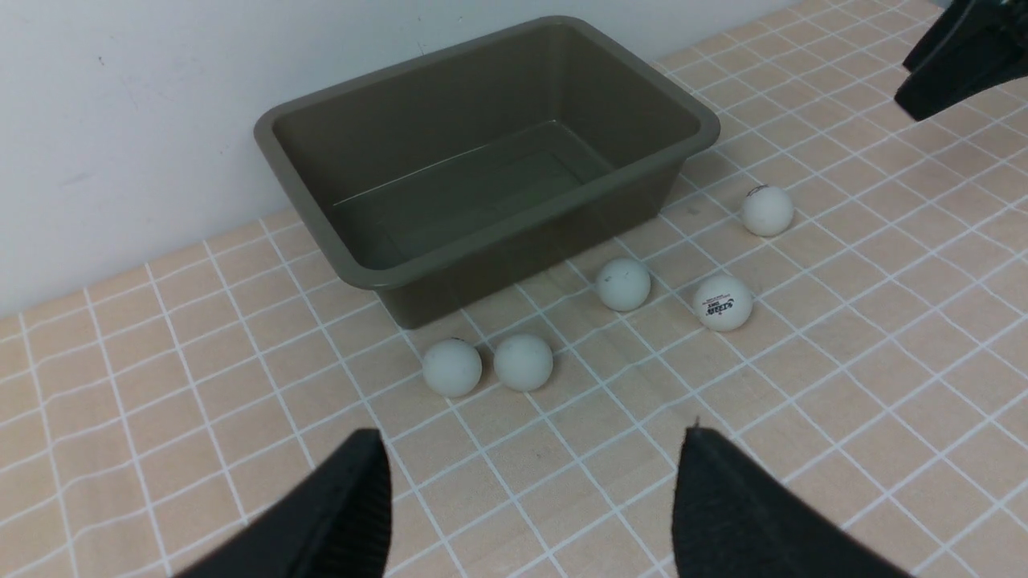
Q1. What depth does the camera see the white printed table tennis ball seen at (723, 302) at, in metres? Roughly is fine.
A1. Estimated at 0.50 metres.

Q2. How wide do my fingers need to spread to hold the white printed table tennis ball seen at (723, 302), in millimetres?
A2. I'd say 38 millimetres.

